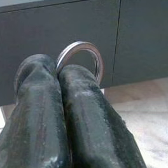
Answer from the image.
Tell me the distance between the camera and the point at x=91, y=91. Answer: About 7.5 cm.
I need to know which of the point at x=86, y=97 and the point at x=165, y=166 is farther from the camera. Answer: The point at x=165, y=166.
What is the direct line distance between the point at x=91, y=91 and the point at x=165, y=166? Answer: About 94.4 cm.
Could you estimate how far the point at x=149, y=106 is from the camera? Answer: About 113.4 cm.
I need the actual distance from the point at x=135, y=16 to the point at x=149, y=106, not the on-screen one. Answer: About 49.8 cm.
